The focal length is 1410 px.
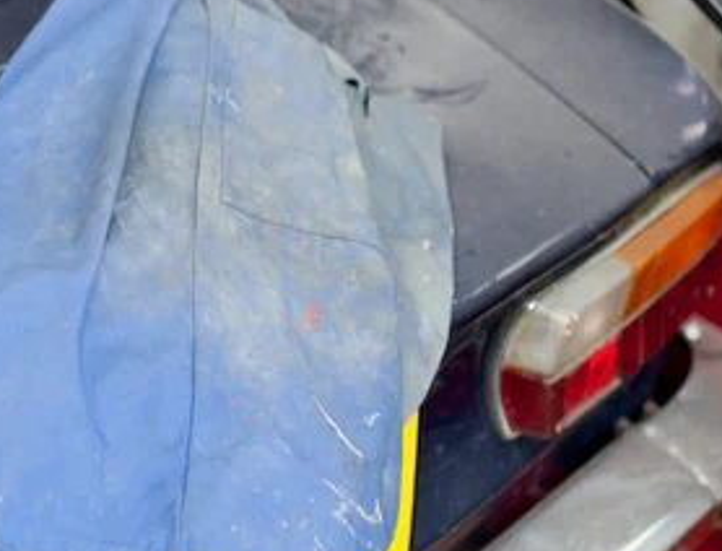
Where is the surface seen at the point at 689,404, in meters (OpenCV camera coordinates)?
(0.41, 0.16, 1.75)

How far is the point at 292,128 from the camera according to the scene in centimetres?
137

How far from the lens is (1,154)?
4.26ft

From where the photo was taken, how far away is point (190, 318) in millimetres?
1166

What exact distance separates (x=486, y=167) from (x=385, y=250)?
0.24 meters

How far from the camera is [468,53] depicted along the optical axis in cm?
168

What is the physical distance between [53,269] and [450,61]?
66 cm

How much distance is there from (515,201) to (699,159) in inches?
11.6

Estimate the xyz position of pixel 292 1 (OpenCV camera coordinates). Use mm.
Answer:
(-84, -334, 1701)

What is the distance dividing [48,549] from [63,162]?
15.7 inches

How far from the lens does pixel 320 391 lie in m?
1.19

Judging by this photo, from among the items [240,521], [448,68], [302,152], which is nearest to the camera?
[240,521]

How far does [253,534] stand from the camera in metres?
1.09

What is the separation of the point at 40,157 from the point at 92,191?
0.26 feet

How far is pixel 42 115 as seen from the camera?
1349 millimetres

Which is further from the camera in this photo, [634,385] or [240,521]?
[634,385]

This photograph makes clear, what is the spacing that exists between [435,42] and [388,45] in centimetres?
6

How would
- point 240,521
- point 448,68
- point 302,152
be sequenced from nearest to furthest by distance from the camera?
point 240,521 < point 302,152 < point 448,68

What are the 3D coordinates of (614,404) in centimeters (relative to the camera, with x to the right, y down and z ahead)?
(31, 16, 173)

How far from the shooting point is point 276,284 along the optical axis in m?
1.24

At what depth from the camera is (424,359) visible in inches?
50.5

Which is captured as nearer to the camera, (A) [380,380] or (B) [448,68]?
(A) [380,380]

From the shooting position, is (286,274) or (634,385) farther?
(634,385)
